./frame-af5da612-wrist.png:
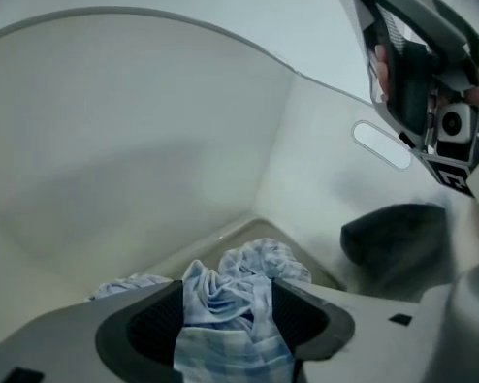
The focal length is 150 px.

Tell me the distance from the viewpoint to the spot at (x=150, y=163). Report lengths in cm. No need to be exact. 19
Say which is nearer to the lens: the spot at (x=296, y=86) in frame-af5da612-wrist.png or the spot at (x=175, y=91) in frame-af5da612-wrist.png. spot at (x=175, y=91) in frame-af5da612-wrist.png
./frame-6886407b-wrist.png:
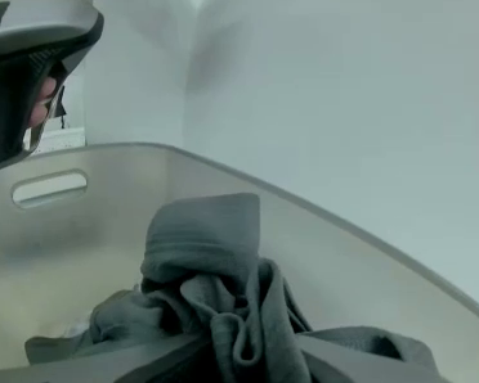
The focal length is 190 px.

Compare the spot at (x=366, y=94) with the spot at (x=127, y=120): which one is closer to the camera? spot at (x=366, y=94)
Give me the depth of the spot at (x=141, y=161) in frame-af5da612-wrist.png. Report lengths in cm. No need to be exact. 18
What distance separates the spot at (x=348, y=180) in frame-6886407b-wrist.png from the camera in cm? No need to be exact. 20
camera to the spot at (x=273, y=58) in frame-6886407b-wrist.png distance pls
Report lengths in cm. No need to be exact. 24
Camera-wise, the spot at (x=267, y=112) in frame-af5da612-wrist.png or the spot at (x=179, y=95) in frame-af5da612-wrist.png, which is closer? spot at (x=179, y=95) in frame-af5da612-wrist.png
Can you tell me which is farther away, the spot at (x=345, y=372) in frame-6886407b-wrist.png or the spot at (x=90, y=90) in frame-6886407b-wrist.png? spot at (x=90, y=90) in frame-6886407b-wrist.png
